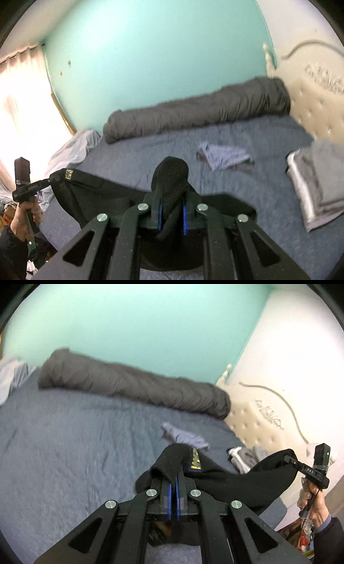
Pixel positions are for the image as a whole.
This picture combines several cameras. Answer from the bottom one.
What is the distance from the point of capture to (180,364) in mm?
1155

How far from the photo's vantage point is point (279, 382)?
2.675 ft

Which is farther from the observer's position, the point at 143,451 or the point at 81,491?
the point at 143,451

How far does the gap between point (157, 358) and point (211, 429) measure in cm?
79.0

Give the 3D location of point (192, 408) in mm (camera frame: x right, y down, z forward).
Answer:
(175, -207, 1145)

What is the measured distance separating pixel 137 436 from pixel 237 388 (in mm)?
1096

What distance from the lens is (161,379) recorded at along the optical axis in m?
1.033

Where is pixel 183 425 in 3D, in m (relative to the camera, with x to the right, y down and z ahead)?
(0.078, -0.044, 0.970)

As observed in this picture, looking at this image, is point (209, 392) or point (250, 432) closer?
point (250, 432)

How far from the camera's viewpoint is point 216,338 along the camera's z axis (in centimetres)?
103.6

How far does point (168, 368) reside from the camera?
3.759ft

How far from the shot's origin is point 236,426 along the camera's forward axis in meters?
1.179

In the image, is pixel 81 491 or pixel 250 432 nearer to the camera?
pixel 81 491

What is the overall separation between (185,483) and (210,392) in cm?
122.4

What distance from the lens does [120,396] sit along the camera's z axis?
0.875 meters

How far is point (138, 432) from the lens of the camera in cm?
71.5

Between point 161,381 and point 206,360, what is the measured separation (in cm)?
56.4
